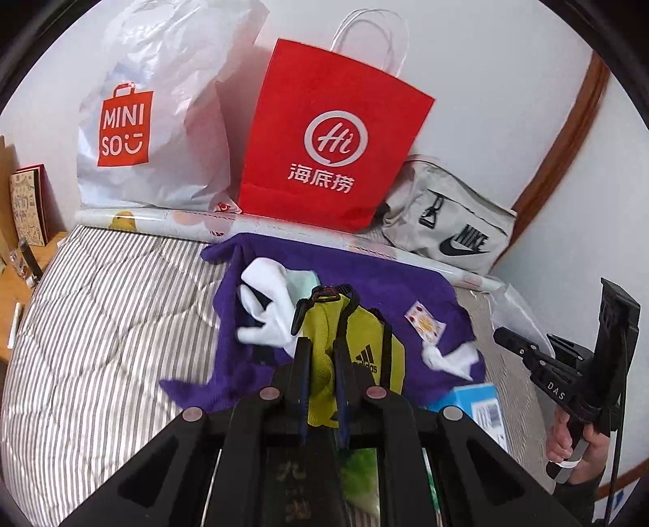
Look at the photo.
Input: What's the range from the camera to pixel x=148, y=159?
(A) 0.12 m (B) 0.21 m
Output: (B) 0.21 m
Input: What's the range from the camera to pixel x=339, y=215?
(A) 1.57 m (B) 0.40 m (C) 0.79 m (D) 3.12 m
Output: (B) 0.40 m
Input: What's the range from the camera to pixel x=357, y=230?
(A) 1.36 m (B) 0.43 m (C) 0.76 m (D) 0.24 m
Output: (B) 0.43 m
